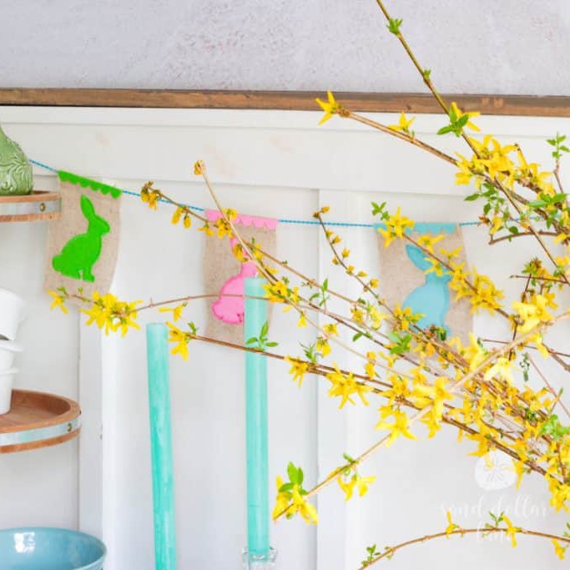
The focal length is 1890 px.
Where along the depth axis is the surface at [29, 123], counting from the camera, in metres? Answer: I'd say 2.539m.
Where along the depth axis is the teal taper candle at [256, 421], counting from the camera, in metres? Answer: I'd say 2.296m.
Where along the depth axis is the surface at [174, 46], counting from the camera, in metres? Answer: I'd say 2.412m.
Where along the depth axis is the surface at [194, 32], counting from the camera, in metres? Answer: I'd say 2.397m.
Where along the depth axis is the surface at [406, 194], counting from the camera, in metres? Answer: I'd say 2.247m.
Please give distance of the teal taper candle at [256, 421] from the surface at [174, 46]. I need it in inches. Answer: That's roughly 19.5in.
